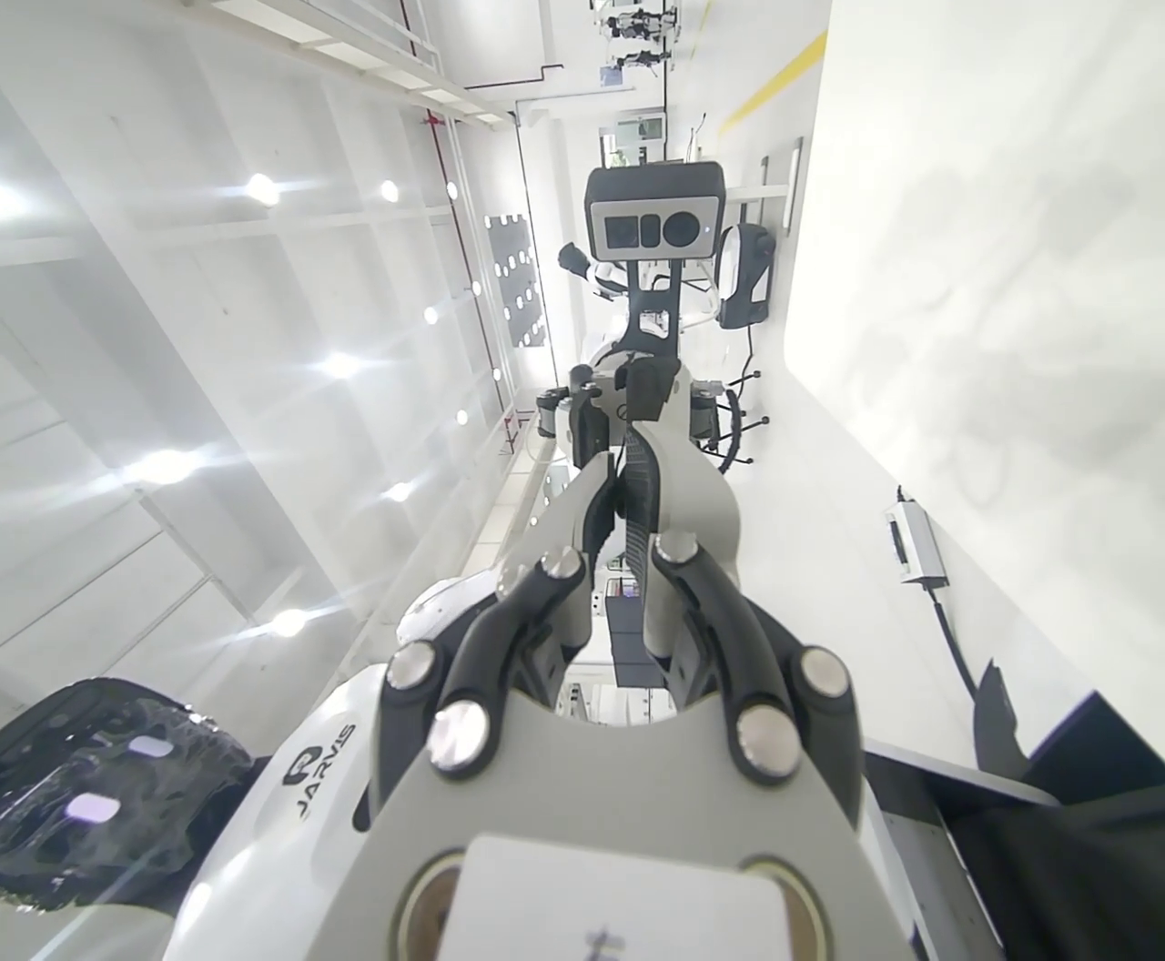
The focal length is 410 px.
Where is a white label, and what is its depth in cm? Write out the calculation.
Pixel: (528, 899)
Edge pixels: (455, 898), (782, 898)
Span in the image = 782 - 455 = 327 px
True span ~ 4.1 cm
Distance = focal length * true span / span in the image = 410 * 4.1 / 327 = 5.1 cm
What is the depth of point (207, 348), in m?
3.223
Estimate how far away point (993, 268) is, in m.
0.278
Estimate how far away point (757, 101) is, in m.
2.789
